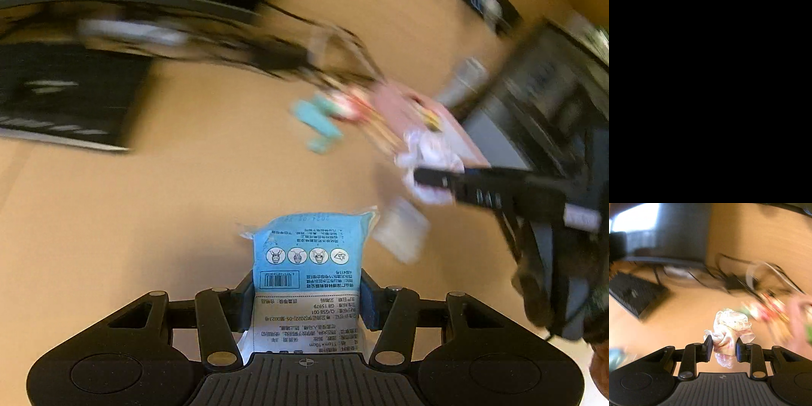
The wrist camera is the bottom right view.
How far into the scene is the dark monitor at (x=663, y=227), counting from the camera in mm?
323
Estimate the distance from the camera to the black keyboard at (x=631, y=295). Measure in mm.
346
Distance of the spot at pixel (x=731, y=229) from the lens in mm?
359
